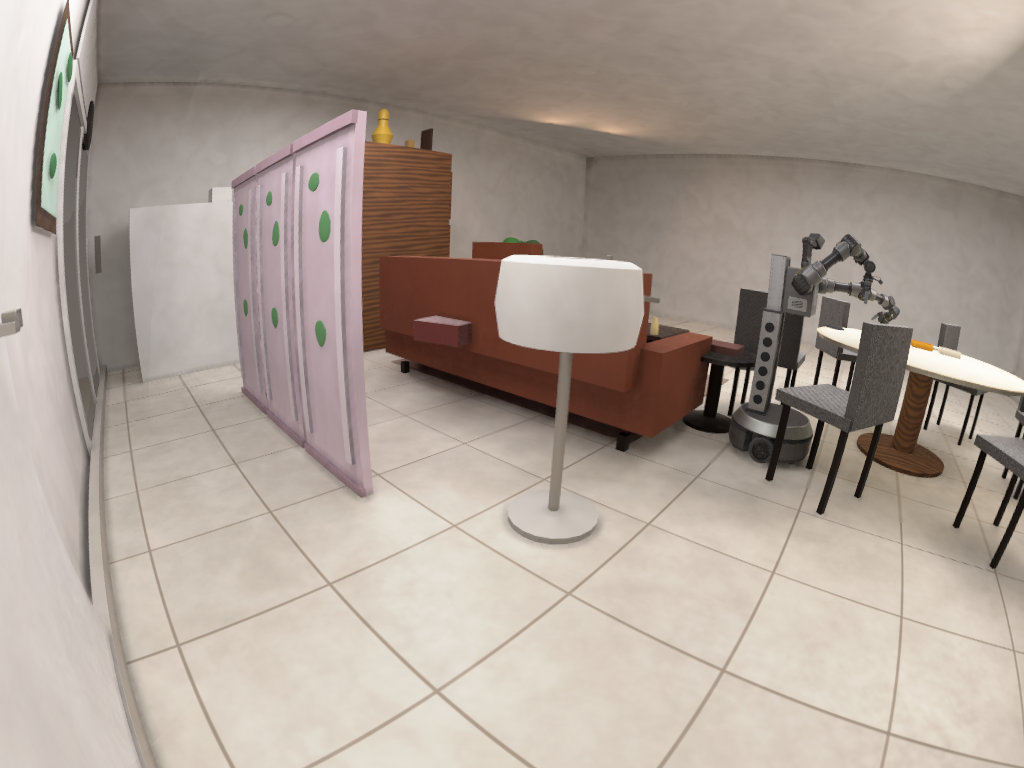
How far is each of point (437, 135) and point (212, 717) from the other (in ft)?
23.377

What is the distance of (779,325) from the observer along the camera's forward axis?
2.428 metres

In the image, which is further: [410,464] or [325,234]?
[410,464]

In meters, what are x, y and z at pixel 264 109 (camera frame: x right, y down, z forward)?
(-2.953, -3.276, 4.278)

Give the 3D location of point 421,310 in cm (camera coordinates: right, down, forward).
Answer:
(-68.3, -55.5, 340.9)

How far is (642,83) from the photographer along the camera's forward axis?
4.358m

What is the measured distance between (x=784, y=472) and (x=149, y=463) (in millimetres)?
3729

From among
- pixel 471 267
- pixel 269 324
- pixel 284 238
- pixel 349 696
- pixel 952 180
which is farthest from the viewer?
pixel 952 180

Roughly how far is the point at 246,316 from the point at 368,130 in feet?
12.520

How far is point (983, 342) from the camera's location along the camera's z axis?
452.0cm

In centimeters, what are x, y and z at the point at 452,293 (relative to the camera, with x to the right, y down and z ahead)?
(-41.1, -62.5, 313.2)

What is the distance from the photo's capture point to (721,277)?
7626 mm

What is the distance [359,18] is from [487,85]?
223.1 centimetres

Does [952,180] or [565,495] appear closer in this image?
[565,495]

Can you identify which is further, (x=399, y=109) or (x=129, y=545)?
(x=399, y=109)

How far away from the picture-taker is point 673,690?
1.062 metres

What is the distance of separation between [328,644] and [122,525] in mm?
1271

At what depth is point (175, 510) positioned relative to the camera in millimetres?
1711

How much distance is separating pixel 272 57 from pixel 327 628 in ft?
16.318

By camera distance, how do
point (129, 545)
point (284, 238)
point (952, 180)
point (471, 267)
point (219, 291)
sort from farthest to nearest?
point (952, 180) → point (219, 291) → point (471, 267) → point (284, 238) → point (129, 545)

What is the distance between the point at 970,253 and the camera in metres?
4.427

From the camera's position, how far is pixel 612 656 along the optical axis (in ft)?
3.963

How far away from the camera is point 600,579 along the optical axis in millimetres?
1567
